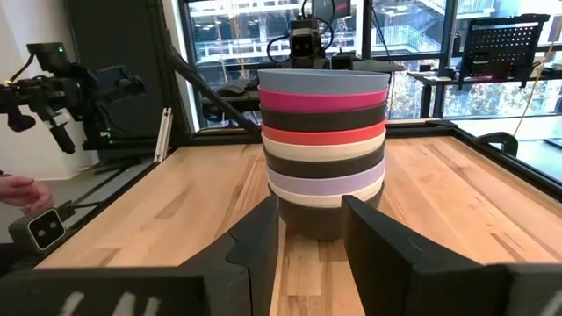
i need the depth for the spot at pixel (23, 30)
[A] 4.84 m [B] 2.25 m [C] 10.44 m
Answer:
[B] 2.25 m
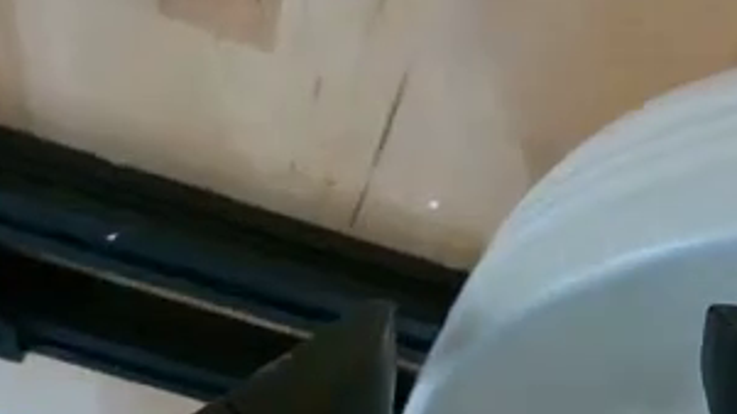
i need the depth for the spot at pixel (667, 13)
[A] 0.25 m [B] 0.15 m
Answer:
[B] 0.15 m
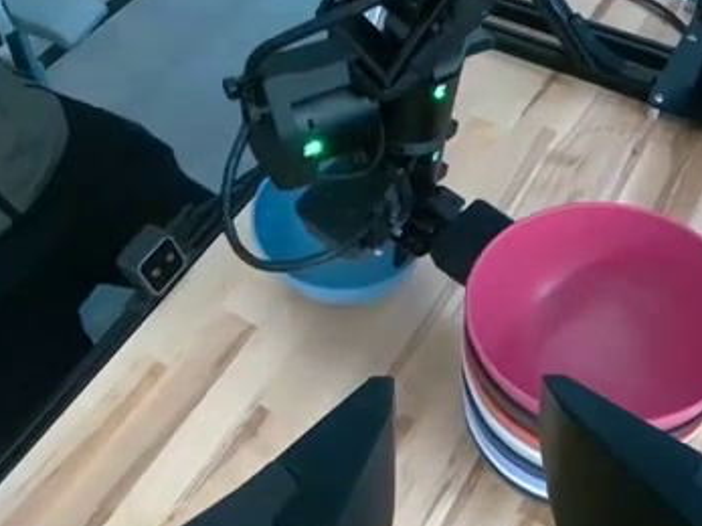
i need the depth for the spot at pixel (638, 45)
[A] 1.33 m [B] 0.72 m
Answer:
[B] 0.72 m
